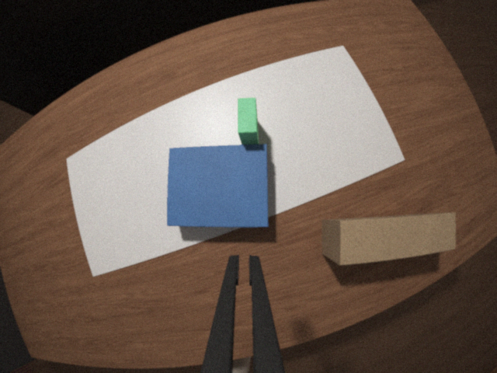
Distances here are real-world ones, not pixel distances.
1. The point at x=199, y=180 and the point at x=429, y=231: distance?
12.8 in.
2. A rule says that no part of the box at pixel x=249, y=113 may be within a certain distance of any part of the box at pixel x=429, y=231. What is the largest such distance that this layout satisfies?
5.9 in.
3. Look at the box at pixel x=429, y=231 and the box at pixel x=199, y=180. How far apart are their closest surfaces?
3.3 in.
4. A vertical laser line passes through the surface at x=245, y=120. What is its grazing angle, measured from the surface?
90°.
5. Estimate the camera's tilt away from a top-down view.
8°.
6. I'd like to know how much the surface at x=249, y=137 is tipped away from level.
90°.
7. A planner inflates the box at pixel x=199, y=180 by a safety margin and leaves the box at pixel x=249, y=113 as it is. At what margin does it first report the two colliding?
0.2 in.
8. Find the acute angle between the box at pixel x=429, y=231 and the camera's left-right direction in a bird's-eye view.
0°.
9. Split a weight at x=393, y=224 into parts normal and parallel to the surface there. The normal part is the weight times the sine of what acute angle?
90°.
